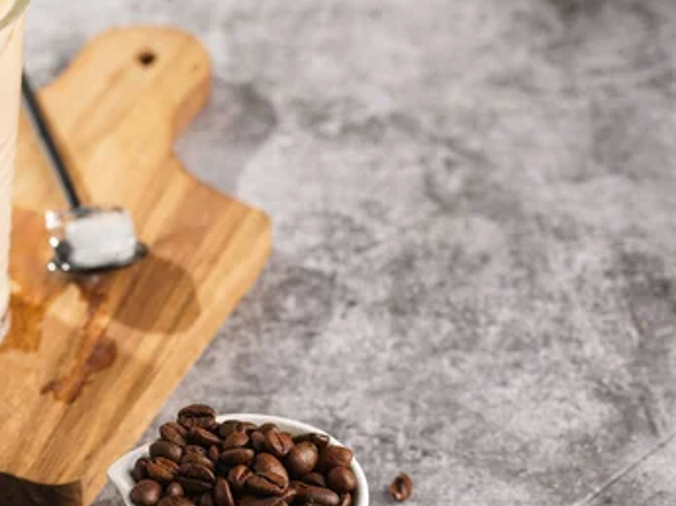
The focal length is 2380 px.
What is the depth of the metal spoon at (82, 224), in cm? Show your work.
Edges: (25, 72), (61, 271)
True size across the view ≈ 6.8 cm
Apparent size = √((61 − 25)² + (271 − 72)²) = 202 px
Depth = focal length × true size ÷ apparent size = 2380 × 6.8 ÷ 202 = 80.1 cm
